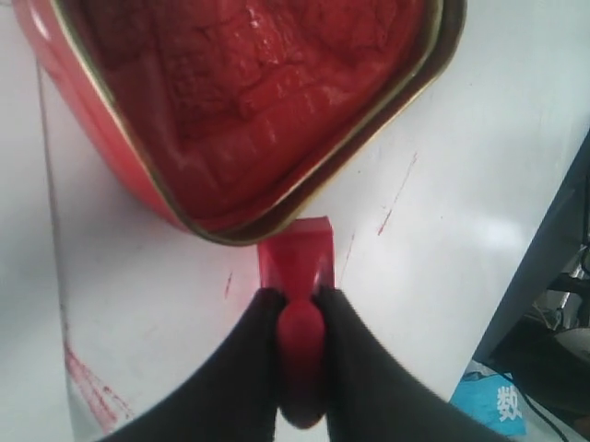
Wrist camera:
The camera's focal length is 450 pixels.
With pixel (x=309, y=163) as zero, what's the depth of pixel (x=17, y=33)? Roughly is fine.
Approximately -5 centimetres.

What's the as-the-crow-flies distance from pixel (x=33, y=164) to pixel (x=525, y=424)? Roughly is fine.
Approximately 62 centimetres.

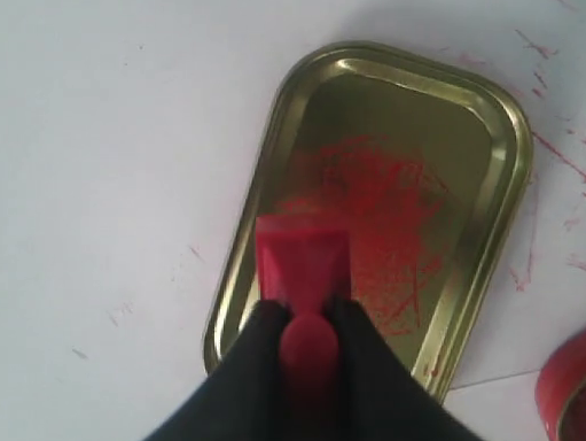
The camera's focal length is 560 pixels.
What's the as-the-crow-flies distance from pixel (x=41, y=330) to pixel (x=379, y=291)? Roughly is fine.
Approximately 12 centimetres.

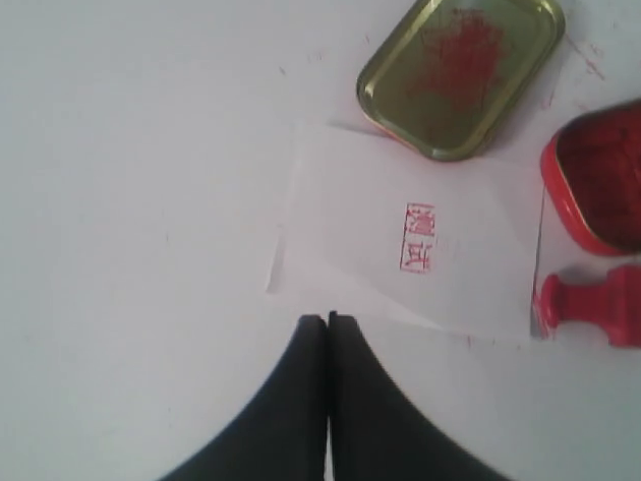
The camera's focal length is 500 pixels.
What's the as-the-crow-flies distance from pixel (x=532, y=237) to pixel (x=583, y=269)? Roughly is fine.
Approximately 3 centimetres.

